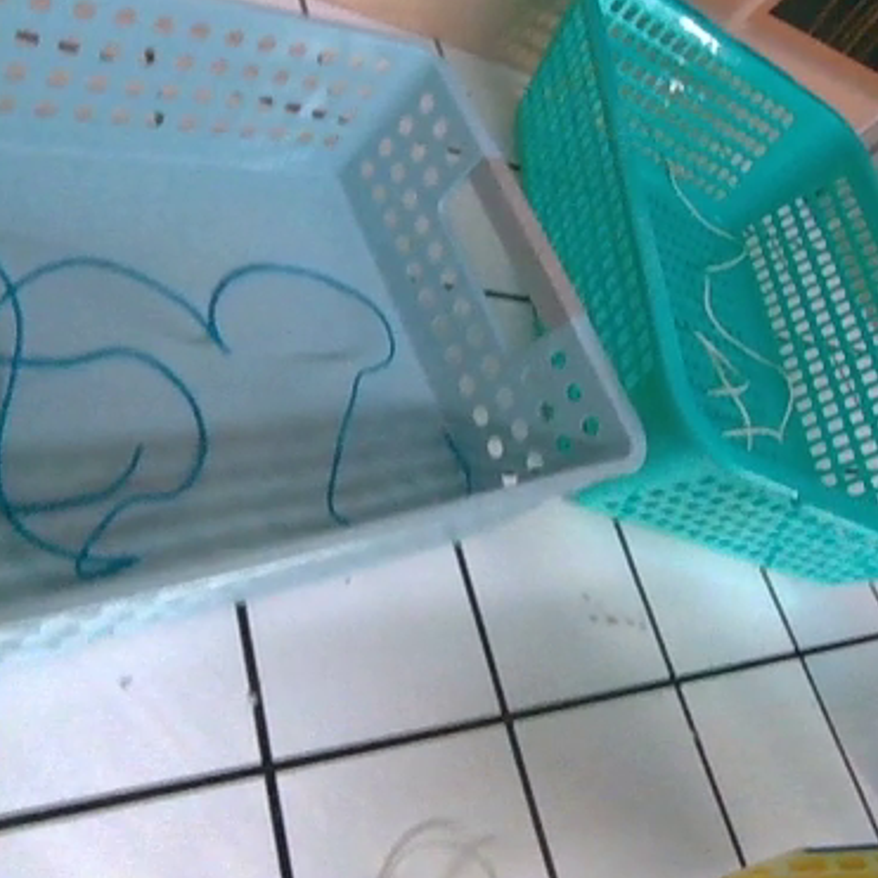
### Along the approach axis, how far is the pale blue basket at (453, 299) ahead of the jaws, in m?
0.301 m

### distance left right from fingers to the pale blue basket at (453, 299), in m?
right 0.009 m

